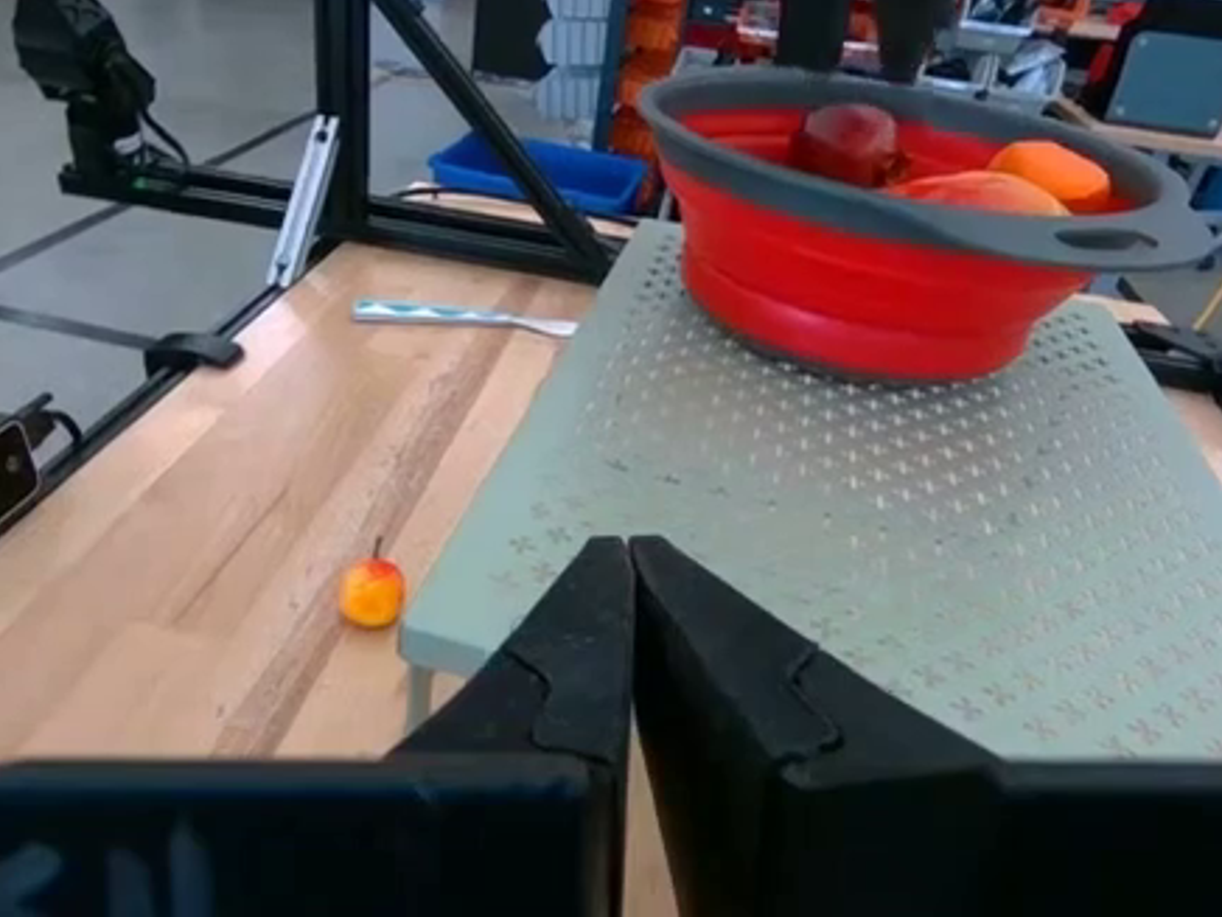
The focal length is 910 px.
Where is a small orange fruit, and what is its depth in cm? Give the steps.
Pixel: (1038, 158)
Opposite edges: (1004, 146), (1109, 199)
Apparent size = √((1109 - 1004)² + (199 - 146)²) = 118 px
Actual size ≈ 4.2 cm
Depth = focal length × actual size / apparent size = 910 × 4.2 / 118 = 32.4 cm
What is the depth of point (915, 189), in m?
0.316
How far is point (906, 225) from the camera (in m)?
0.260
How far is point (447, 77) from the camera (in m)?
0.707
